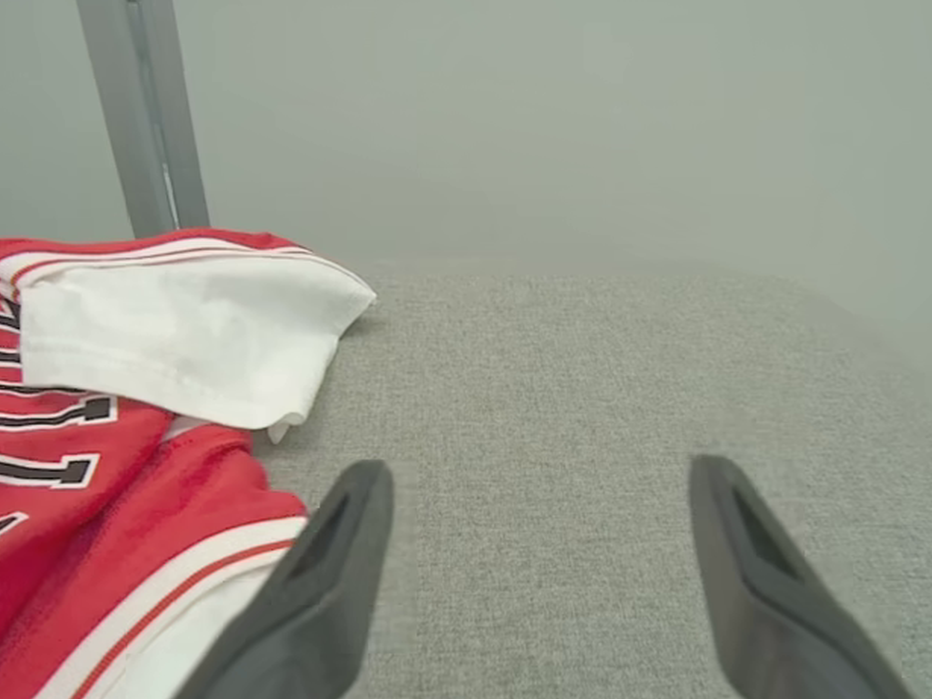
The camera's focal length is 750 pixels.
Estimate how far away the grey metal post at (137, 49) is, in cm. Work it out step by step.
True span: about 7.1 cm
Opposite edges: (91, 58), (178, 43)
Span in the image = sqrt((178 - 91)^2 + (58 - 43)^2) = 88 px
Depth = focal length * true span / span in the image = 750 * 7.1 / 88 = 60.5 cm
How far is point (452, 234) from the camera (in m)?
0.744
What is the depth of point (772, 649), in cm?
8.1
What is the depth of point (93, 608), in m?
0.196
